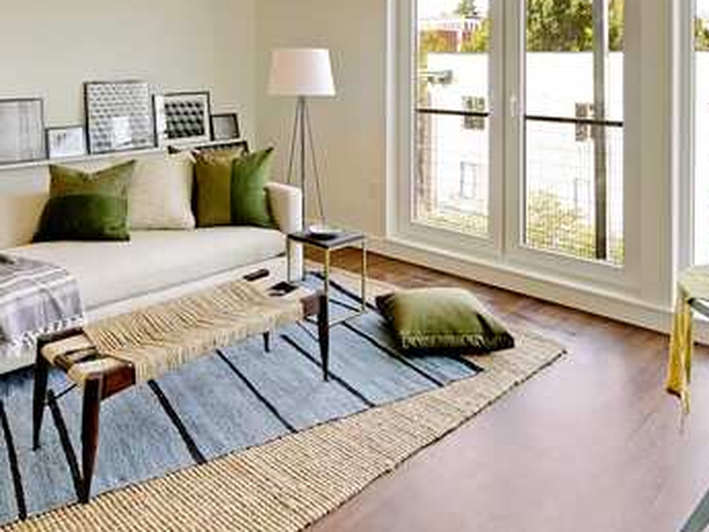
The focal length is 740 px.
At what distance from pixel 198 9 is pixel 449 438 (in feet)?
14.1

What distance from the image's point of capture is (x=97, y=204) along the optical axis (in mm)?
3942

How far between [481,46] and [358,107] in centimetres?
110

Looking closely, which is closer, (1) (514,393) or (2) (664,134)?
(1) (514,393)

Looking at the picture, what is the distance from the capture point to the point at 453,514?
95.8 inches

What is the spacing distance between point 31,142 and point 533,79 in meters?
3.31

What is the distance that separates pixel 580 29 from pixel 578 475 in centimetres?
283

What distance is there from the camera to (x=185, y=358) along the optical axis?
108 inches

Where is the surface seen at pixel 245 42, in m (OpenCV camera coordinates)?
(-0.94, -1.93, 6.23)

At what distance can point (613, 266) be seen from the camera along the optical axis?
452 centimetres

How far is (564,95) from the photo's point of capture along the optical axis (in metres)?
4.59

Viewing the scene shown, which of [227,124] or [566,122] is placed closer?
[566,122]

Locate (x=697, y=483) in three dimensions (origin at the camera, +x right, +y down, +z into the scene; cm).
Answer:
(118, 75, 265)

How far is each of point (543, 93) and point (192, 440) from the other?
3.14 m

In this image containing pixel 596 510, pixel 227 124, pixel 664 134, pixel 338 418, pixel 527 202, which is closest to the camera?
pixel 596 510

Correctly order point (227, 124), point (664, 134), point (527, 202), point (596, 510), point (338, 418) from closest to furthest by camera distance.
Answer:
point (596, 510), point (338, 418), point (664, 134), point (527, 202), point (227, 124)

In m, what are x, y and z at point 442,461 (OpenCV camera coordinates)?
(0.32, 0.72, 2.76)

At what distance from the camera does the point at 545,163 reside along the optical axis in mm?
4780

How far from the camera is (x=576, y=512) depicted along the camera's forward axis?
2464 mm

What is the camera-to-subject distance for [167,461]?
267 cm

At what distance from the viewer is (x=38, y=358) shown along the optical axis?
2.70m

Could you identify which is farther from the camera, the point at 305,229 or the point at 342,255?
the point at 342,255

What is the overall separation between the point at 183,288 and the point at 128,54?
2.32 meters
